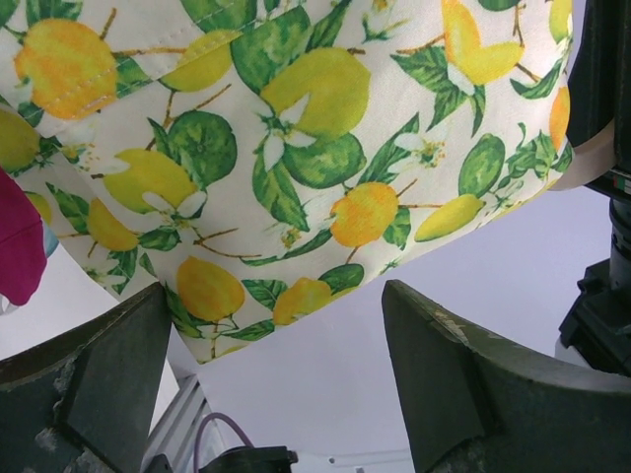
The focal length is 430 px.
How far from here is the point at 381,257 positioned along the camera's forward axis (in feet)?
0.454

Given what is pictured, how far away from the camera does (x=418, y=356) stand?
0.112 m

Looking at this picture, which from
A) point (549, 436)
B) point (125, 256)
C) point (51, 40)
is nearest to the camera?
point (549, 436)

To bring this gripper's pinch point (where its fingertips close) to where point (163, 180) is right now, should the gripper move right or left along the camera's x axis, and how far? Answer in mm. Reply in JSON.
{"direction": "left", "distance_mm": 25}

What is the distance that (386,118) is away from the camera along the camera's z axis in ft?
0.370

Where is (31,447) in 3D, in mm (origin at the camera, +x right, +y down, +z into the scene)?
(-44, 32, 61)

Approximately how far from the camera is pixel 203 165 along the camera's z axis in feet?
0.348

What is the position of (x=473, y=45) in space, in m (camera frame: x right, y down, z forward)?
(0.040, -0.049, 0.112)

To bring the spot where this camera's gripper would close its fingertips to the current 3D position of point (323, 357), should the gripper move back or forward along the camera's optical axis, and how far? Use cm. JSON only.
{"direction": "forward", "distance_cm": 52.7}

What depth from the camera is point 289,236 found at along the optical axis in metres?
0.123

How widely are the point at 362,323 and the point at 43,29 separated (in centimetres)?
63.3

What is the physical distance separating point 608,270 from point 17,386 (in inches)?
13.36

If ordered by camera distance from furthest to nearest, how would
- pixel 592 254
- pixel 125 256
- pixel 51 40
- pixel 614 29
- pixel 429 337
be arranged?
1. pixel 592 254
2. pixel 614 29
3. pixel 125 256
4. pixel 429 337
5. pixel 51 40

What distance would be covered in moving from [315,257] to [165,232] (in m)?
0.045

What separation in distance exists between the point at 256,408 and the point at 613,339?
522mm

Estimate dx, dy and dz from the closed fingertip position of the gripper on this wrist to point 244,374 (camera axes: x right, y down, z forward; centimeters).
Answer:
(-10.1, 20.2, 52.2)

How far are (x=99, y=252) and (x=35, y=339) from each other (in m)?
0.279

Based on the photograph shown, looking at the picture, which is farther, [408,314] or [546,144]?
[546,144]

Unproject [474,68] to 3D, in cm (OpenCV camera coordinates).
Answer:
(4.2, -4.5, 11.6)

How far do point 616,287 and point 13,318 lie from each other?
42.6 cm

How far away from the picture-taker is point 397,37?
0.103m

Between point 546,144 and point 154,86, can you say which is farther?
point 546,144

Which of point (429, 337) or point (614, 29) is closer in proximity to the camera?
point (429, 337)

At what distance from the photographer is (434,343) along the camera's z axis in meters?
0.101

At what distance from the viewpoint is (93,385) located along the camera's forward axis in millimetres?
82

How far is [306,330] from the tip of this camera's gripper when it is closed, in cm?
53.9

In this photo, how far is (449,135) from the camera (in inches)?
4.89
